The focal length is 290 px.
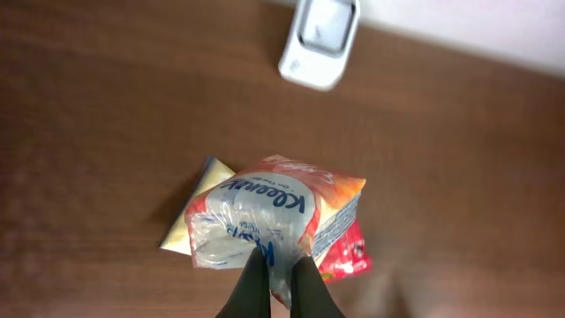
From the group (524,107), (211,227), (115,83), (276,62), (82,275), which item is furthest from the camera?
(524,107)

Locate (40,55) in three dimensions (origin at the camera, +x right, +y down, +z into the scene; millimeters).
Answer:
(-326, -140, 380)

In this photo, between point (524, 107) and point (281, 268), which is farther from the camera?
point (524, 107)

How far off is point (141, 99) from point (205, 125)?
0.095 m

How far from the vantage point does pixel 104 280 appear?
14.28 inches

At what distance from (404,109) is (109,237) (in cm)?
50.5

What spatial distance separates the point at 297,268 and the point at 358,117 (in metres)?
0.440

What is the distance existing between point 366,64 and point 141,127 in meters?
0.382

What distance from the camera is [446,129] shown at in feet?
1.741

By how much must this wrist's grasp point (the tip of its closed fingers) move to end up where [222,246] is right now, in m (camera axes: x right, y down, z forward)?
(-0.022, -0.001, 0.014)

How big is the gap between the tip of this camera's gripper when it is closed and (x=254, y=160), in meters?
0.341

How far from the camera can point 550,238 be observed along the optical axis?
0.560m

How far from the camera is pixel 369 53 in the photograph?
0.510 metres

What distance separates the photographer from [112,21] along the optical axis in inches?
16.07

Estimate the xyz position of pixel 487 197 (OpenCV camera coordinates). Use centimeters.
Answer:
(38.4, 7.1, 53.4)

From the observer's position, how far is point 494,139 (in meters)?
0.558

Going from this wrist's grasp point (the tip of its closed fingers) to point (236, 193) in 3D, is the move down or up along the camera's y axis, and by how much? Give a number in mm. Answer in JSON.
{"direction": "up", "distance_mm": 22}

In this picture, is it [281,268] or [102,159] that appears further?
[102,159]

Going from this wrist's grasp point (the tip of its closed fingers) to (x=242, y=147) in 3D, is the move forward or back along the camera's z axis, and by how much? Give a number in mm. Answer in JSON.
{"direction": "forward", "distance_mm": 336}

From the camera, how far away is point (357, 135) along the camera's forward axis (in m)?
0.482

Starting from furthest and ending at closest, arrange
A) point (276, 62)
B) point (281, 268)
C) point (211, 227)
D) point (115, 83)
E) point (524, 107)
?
point (524, 107) → point (276, 62) → point (115, 83) → point (211, 227) → point (281, 268)

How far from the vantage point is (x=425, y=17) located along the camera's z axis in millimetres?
490

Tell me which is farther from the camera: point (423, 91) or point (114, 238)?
point (423, 91)

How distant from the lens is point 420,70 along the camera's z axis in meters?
0.533

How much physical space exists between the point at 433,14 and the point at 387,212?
0.343m

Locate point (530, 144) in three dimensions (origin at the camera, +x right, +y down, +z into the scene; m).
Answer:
(0.504, -0.031, 0.579)

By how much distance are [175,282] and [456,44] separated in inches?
25.59
